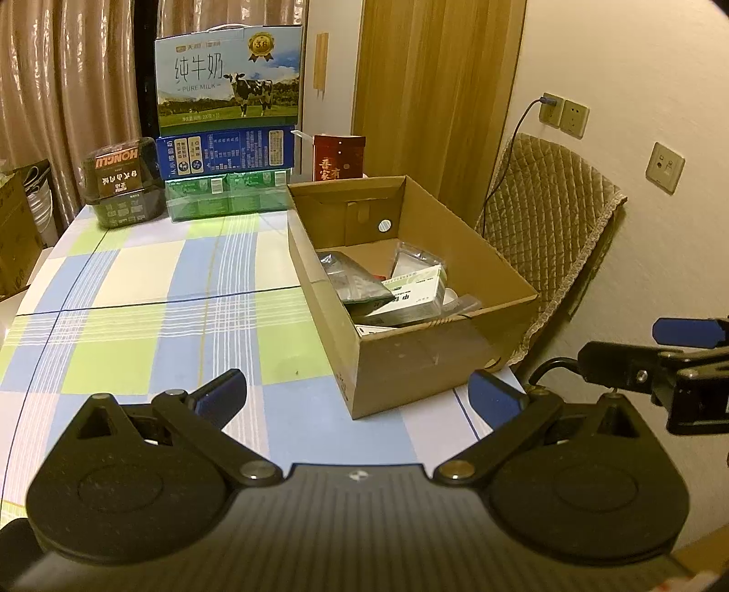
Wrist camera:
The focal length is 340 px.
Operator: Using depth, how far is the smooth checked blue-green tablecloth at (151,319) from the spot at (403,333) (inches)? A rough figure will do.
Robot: 15 inches
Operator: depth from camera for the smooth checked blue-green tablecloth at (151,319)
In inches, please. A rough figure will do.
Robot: 17 inches
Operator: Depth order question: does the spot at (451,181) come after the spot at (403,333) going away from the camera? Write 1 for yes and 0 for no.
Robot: 1
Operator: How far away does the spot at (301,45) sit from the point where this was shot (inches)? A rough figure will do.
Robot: 19 inches
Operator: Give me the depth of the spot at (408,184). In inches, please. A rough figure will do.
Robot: 22 inches
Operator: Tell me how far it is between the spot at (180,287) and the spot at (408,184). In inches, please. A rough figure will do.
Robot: 17 inches
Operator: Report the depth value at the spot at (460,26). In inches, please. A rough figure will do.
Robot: 27 inches
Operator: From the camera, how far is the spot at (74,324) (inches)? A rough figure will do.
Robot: 16 inches
